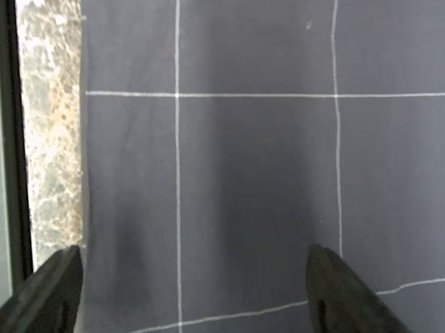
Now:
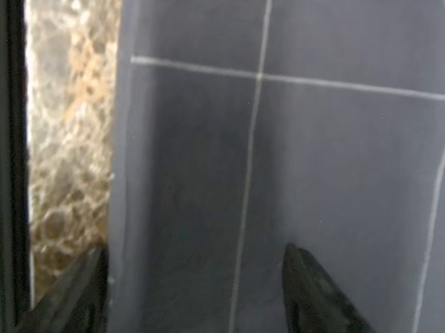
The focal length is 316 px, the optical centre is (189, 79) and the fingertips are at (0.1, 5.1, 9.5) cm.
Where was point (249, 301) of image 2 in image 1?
[189, 259]
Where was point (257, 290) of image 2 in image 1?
[196, 251]
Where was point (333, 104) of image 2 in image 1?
[240, 107]
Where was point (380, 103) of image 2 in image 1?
[276, 102]
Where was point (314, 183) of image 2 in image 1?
[230, 167]
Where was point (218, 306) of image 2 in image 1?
[167, 266]
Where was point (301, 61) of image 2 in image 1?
[208, 82]
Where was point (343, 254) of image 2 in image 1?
[263, 219]
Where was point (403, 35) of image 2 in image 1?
[285, 53]
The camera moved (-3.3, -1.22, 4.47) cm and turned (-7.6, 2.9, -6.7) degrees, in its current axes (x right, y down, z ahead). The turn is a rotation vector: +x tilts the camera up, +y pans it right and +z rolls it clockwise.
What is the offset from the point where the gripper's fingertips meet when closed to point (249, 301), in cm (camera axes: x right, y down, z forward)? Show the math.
In image 1: (189, 259)
Lens distortion: small
With the camera's turn undone = (189, 259) rotated by (7.6, -2.9, 6.7) degrees = (156, 206)
Disparity in y = 206 − 301 = -95 px
Pixels from centre = 206 − 79 = 127 px
Depth = (focal length × move down − pixels from centre × move ahead) / disparity = (316 × (-1.22) − 127 × 4.47) / (-95) = (-385.52 − 567.69) / (-95) = -953.21 / (-95) = 10.0 cm
Right of the camera ≈ 1.9 cm
Down from the camera ≈ 6.6 cm
From the fingertips = (right, down, depth) − fingertips = (1.9, 6.6, 10.0) − (0.1, 5.1, 9.5) = (1.8, 1.5, 0.5) cm
If I closed now, would that point be between the fingertips? maybe
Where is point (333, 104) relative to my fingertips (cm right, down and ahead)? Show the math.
In image 1: (240, 107)
Lens distortion: small
With the camera's turn undone = (240, 107) rotated by (7.6, -2.9, 6.7) degrees = (222, 70)
Disparity in x = 222 − 333 = -111 px
Pixels from centre = 222 − 189 = 33 px
Depth = (focal length × move right − pixels from centre × move ahead) / disparity = (316 × (-3.3) − 33 × 4.47) / (-111) = (-1042.8 − 147.51) / (-111) = -1190.31 / (-111) = 10.7 cm
Right of the camera = (x − centre x) × depth / focal length = (333 − 189) × 10.7 / 316 = 4.9 cm
Down from the camera = (y − centre y) × depth / focal length = (104 − 79) × 10.7 / 316 = 0.8 cm
From the fingertips = (right, down, depth) − fingertips = (4.9, 0.8, 10.7) − (0.1, 5.1, 9.5) = (4.8, -4.3, 1.2) cm
If I closed now, would that point be between the fingertips? no
